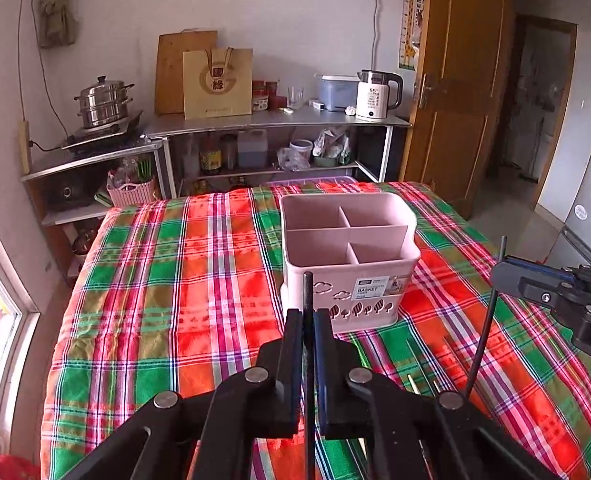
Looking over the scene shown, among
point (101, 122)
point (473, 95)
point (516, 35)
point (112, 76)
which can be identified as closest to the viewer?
point (101, 122)

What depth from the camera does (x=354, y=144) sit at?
162.1 cm

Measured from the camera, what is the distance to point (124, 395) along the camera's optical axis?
9.87 inches

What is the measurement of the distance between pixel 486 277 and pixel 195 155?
1.375 m

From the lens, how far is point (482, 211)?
2.103m

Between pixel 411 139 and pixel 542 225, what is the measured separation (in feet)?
6.175

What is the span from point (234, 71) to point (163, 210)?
870 millimetres

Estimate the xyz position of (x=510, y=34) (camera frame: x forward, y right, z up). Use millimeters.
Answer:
(1098, 1314, 1294)

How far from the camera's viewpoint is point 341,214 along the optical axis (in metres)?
0.343

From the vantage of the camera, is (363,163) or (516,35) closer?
(363,163)

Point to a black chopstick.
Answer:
(308, 384)

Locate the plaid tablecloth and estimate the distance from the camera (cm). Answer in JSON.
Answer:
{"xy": [181, 289], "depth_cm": 39.2}

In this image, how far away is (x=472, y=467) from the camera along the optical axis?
0.041 metres

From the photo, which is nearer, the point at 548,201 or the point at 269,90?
the point at 269,90

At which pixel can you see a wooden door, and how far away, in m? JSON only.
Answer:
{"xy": [461, 75], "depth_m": 1.181}

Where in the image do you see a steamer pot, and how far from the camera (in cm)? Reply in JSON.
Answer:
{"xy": [104, 102], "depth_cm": 96.2}

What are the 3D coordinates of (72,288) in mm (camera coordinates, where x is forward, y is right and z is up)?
(1246, -1226, -260)

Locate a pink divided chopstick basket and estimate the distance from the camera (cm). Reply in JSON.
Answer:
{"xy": [347, 255], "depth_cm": 32.5}

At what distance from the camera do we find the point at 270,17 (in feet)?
3.921

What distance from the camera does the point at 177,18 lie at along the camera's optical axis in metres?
1.080

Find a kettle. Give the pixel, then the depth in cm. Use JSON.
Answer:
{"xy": [375, 93], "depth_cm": 113.5}

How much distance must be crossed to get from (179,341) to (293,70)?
150.3 centimetres

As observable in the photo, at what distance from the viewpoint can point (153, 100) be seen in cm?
128.9
